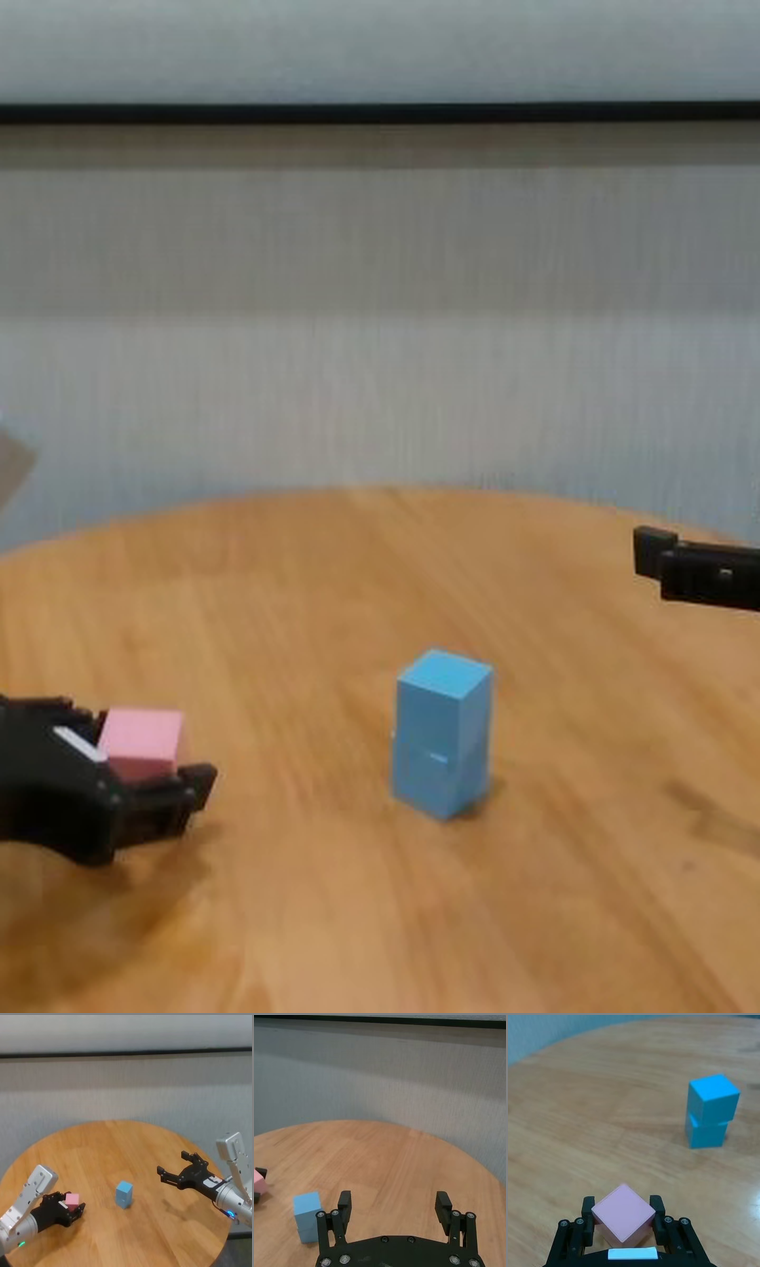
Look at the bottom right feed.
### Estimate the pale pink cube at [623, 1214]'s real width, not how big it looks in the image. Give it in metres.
About 0.036 m, judging by the image.

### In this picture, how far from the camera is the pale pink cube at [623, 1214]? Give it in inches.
Approximately 6.1 in.

